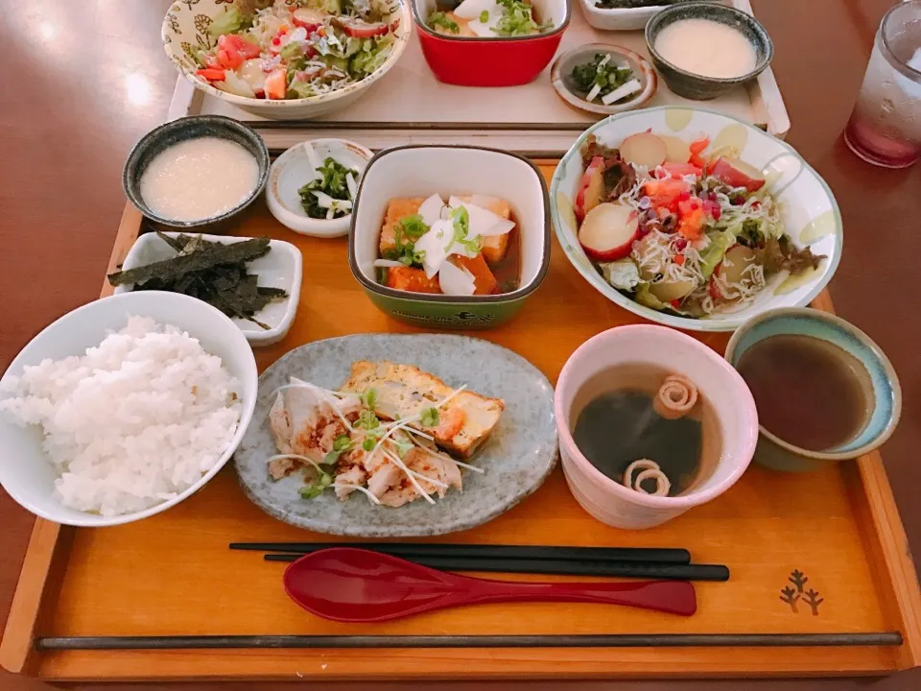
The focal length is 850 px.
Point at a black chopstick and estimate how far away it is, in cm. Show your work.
Pixel: (558, 565)
Edge pixels: (263, 558), (727, 573)
Span in the image = √((727 - 263)² + (573 - 558)²) = 464 px
Physical span ≈ 22.6 cm
Depth = focal length × physical span / span in the image = 850 × 22.6 / 464 = 41.4 cm
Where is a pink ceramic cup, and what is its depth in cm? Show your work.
Pixel: (673, 361)
Edge pixels: (596, 516), (703, 345)
Span in the image = √((703 - 596)² + (516 - 345)²) = 202 px
Physical span ≈ 9.6 cm
Depth = focal length × physical span / span in the image = 850 × 9.6 / 202 = 40.4 cm
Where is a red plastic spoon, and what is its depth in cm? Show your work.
Pixel: (436, 590)
Edge pixels: (284, 579), (696, 599)
Span in the image = √((696 - 284)² + (599 - 579)²) = 412 px
Physical span ≈ 19.7 cm
Depth = focal length × physical span / span in the image = 850 × 19.7 / 412 = 40.6 cm
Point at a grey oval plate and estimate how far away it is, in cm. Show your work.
Pixel: (447, 363)
Edge pixels: (234, 455), (554, 420)
Span in the image = √((554 - 234)² + (455 - 420)²) = 322 px
Physical span ≈ 16.6 cm
Depth = focal length × physical span / span in the image = 850 × 16.6 / 322 = 43.8 cm
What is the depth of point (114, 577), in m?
0.417
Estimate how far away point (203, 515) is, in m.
0.435
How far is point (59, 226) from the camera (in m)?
0.571
